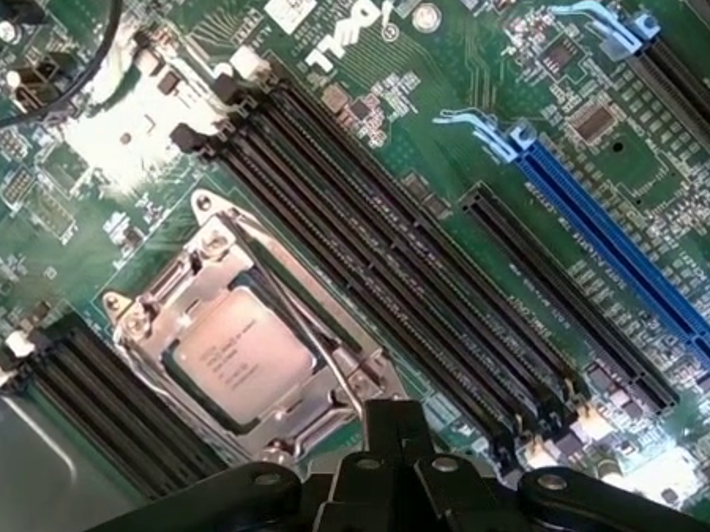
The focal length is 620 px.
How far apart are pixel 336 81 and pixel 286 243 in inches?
2.21

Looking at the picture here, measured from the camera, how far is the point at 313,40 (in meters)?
0.190

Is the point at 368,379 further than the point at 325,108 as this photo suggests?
Yes

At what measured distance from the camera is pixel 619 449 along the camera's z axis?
20.9 centimetres

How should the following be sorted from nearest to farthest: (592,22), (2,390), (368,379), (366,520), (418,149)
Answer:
1. (366,520)
2. (592,22)
3. (418,149)
4. (368,379)
5. (2,390)

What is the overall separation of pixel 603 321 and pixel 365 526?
0.413ft

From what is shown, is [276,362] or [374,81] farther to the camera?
[276,362]

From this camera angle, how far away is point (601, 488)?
103mm

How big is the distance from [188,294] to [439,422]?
0.099 meters

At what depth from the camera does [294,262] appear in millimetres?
211

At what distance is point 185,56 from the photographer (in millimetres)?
199

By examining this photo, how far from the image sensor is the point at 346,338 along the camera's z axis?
0.215 metres

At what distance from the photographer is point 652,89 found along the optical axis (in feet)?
0.573

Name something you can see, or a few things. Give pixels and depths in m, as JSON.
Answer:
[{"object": "cpu", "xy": [243, 351], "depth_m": 0.218}, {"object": "green motherboard", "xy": [360, 40], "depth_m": 0.187}]

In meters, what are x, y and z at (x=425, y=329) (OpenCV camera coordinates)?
(0.023, 0.021, 0.205)

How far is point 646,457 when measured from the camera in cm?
20.8

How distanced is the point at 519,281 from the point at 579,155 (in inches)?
1.70

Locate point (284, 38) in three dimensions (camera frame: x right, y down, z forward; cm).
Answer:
(-2.2, -7.1, 19.1)
